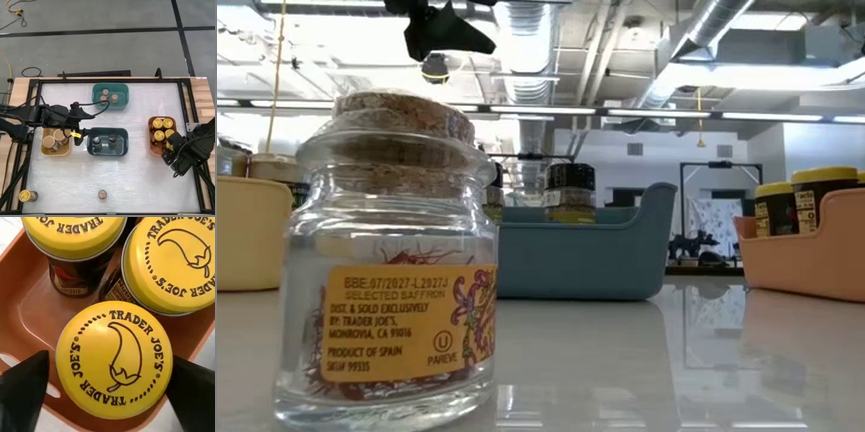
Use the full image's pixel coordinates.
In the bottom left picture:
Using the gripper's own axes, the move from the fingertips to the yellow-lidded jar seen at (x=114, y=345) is 0 inches right, 1 inch up and 1 inch back.
